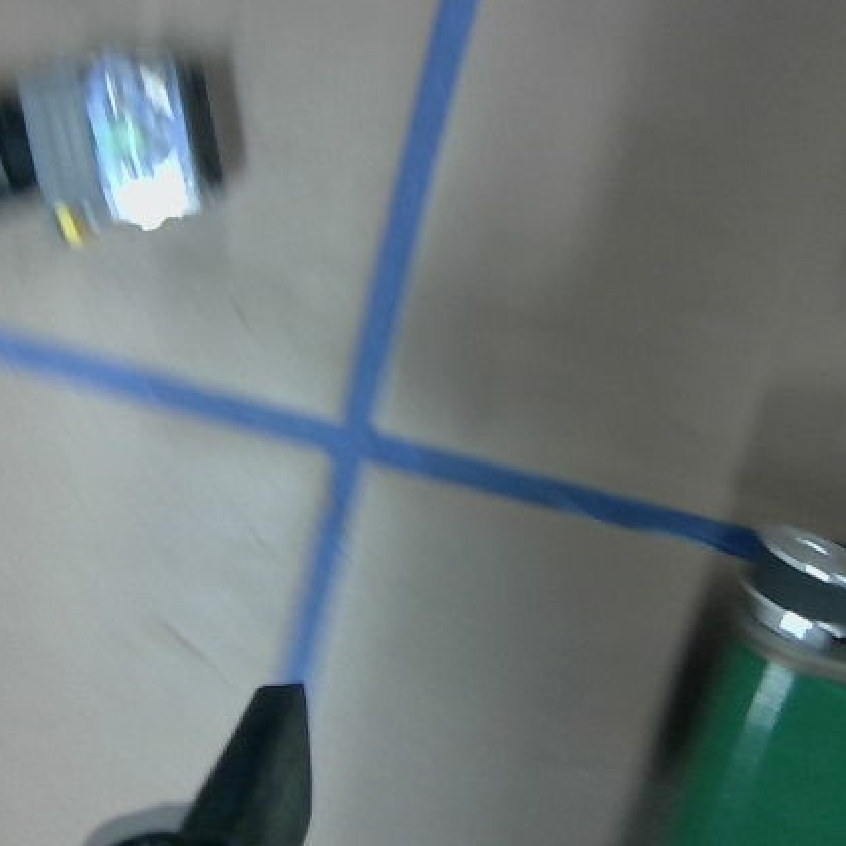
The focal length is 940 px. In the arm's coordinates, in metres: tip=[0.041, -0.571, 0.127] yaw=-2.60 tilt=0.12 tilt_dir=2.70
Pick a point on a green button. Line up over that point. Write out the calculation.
Green button: pixel (43, 146)
Going straight down, the gripper lands at: (527, 461)
Gap right in the image ≈ -0.119 m
Gap up in the image ≈ 0.096 m
Image right, in the arm's axes = (cos(yaw), sin(yaw)) = (cos(-2.60), sin(-2.60)) = (-0.857, -0.516)
Image up, in the arm's axes = (-sin(yaw), cos(yaw)) = (0.516, -0.857)
Move = gap right · image right + gap up · image up = -0.119 · (-0.857, -0.516) + 0.096 · (0.516, -0.857) = (0.152, -0.021) m
Target = tip + move = (0.041, -0.571) + (0.152, -0.021) = (0.193, -0.592) m
Length of the move = √(0.152² + (-0.021)²) = 0.153 m
Lined up to begin with (within 0.02 m)? 0.153 ≥ 0.02, so no
